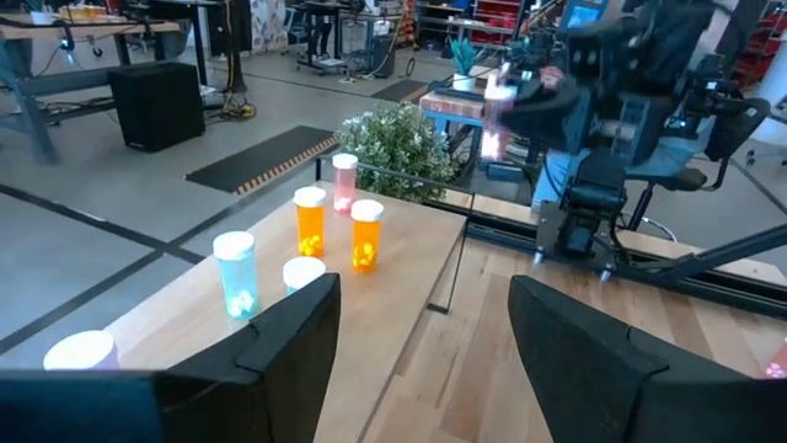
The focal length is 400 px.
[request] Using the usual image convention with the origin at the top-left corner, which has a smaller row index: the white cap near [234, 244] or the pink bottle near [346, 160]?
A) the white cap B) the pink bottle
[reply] B
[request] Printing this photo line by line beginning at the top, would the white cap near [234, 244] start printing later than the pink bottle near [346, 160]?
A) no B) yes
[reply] B
